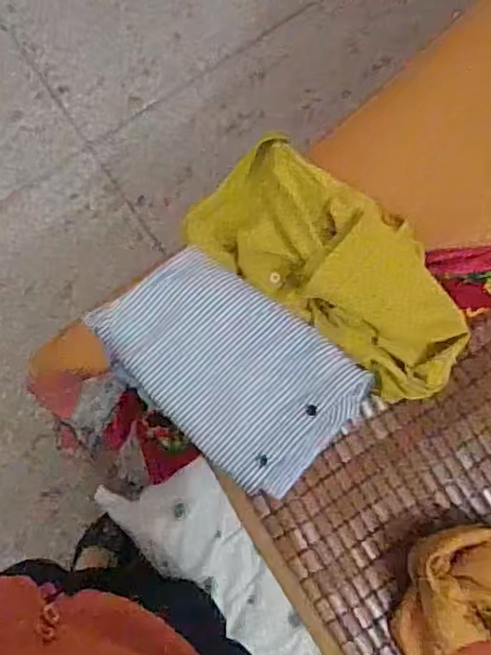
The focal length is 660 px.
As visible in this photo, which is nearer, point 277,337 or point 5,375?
point 277,337

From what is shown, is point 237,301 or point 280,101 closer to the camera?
point 237,301

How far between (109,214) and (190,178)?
16.6 centimetres

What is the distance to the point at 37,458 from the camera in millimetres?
1147

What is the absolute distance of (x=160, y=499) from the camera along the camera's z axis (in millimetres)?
753

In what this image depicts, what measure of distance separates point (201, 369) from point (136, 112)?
73.7 cm

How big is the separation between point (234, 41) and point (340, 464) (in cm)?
88.1

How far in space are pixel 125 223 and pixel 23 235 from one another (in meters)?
0.19

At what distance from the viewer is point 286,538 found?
0.76 meters

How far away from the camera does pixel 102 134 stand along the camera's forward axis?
1.27 metres

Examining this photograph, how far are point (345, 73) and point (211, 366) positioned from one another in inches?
33.04

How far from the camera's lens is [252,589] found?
754 mm

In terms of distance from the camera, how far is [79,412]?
80.5 cm

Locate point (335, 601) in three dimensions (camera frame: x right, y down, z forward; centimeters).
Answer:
(10.4, 31.8, 74.8)

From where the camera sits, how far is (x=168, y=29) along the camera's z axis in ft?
4.28

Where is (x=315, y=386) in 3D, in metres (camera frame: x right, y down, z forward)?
(0.073, 0.062, 0.692)

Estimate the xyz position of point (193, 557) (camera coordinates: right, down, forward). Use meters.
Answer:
(-0.061, 0.270, 0.756)

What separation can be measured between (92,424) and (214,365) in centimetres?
18.1

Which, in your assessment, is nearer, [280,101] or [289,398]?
[289,398]

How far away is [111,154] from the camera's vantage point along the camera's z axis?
1263 millimetres

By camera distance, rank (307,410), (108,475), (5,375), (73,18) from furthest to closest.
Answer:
(73,18), (5,375), (108,475), (307,410)

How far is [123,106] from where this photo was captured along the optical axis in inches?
50.45

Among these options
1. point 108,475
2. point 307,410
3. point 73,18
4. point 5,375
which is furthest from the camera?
point 73,18
